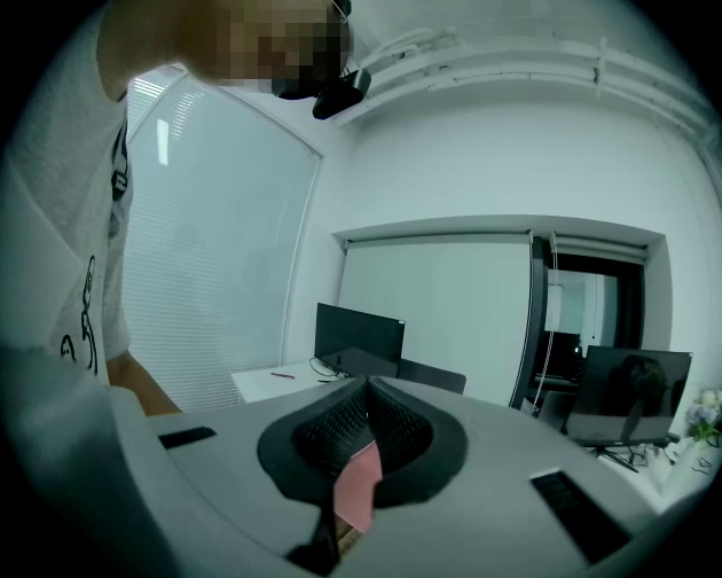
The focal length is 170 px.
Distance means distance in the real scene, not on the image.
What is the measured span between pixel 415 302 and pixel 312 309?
2.573ft

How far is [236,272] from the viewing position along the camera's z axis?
0.912 m

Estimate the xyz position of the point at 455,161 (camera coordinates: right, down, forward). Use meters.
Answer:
(0.600, -0.817, 0.864)

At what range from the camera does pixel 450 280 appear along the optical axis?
3.118 feet

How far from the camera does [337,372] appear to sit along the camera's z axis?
1143 mm

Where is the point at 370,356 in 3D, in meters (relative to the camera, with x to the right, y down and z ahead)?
(0.047, 0.327, 0.808)

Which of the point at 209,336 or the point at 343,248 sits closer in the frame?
the point at 209,336

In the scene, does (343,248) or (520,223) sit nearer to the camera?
(520,223)

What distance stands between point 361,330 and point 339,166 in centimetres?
146.2

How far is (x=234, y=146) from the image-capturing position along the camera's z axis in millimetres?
749

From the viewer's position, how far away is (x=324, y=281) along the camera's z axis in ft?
4.613

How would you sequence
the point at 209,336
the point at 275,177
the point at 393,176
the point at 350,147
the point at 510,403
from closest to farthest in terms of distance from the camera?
1. the point at 510,403
2. the point at 209,336
3. the point at 275,177
4. the point at 393,176
5. the point at 350,147

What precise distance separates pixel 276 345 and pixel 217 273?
62.9cm

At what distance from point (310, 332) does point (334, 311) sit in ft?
1.501

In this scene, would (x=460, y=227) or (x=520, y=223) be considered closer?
(x=520, y=223)

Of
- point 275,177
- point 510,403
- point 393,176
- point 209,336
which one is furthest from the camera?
point 393,176

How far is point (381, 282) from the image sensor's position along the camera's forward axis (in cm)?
122.1

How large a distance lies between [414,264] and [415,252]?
0.261 feet

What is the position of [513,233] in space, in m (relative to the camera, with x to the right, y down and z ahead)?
(0.877, -0.319, 0.767)

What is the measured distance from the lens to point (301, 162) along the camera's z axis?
3.725 feet

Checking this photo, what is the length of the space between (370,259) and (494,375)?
43.39 inches

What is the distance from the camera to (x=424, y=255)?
106.5 cm

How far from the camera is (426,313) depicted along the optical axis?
1.007 metres
